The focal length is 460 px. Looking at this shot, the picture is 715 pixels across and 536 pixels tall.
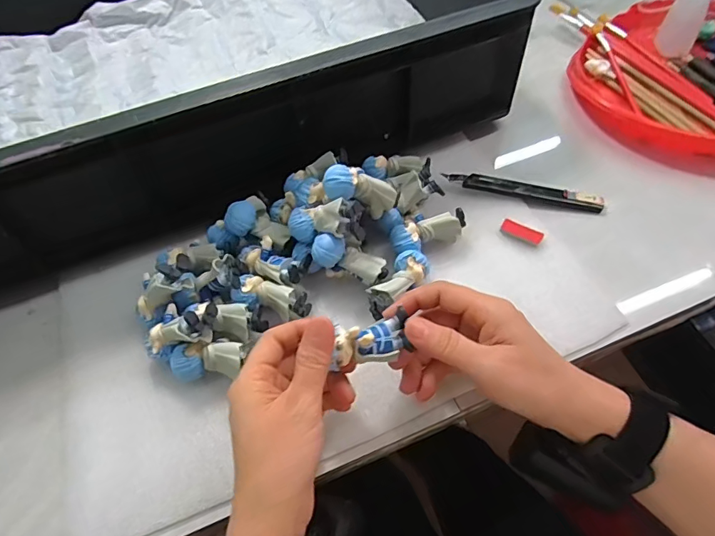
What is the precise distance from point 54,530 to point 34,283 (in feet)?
0.65

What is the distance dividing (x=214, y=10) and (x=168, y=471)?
51.6 centimetres

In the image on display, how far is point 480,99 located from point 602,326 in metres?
0.24

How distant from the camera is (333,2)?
1.886ft

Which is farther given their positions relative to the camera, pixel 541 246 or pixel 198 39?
pixel 198 39

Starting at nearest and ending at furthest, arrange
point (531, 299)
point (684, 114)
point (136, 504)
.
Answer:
point (136, 504) < point (531, 299) < point (684, 114)

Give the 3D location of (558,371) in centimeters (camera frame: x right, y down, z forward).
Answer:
(11.6, 5.9, 26.9)

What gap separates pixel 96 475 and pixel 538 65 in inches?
22.80

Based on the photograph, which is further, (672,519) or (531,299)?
(531,299)

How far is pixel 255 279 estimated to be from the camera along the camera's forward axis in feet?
1.16

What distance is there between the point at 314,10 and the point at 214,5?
0.12 meters

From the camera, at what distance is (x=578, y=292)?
1.207ft

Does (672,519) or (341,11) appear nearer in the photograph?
(672,519)

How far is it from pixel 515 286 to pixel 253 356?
21.7cm

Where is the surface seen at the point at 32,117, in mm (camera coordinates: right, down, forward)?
(-342, -158, 472)

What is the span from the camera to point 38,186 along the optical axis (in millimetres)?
371

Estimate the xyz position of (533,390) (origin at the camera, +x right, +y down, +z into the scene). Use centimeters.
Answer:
(9.7, 6.8, 25.8)

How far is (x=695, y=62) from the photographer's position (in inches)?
19.53

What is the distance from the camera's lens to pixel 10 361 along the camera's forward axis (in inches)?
13.90

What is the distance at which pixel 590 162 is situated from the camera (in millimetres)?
447

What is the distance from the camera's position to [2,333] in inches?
14.50

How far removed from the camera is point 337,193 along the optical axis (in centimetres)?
34.7

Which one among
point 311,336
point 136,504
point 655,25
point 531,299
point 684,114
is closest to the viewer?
point 311,336
